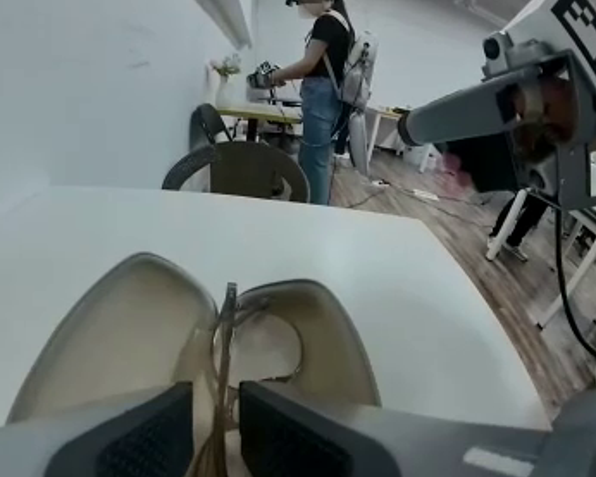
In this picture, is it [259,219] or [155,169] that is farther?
[155,169]

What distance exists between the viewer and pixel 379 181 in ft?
10.783

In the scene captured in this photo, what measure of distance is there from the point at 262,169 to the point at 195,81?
0.674 m

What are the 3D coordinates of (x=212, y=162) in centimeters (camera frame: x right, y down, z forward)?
(-34.7, -32.8, 103.9)

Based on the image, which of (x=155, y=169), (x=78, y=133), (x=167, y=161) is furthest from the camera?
(x=167, y=161)

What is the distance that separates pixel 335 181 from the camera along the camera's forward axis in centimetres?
297.1

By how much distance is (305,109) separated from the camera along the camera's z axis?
1.568 metres

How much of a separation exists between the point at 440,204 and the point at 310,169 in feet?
6.932

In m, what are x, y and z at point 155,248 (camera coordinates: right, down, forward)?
(-0.138, 0.009, 0.228)

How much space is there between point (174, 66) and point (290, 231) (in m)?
0.989

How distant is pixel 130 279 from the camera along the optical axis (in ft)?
0.404

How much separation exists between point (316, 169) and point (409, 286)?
152.7 cm

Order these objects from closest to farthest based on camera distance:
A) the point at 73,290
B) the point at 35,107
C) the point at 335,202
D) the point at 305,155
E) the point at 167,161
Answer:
the point at 73,290 < the point at 35,107 < the point at 167,161 < the point at 305,155 < the point at 335,202

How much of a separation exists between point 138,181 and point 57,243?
1.843 feet

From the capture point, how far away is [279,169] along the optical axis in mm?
1055

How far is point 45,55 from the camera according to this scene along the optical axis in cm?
23.9

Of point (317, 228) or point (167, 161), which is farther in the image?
point (167, 161)

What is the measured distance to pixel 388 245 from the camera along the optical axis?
32.6 centimetres

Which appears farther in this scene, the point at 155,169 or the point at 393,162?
the point at 393,162

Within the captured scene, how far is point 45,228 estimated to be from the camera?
0.213 metres

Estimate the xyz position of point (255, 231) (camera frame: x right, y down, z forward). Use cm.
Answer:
(-4.7, -0.8, 29.3)

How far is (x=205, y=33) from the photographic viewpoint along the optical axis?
1.269 m

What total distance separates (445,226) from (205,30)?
8.394 feet
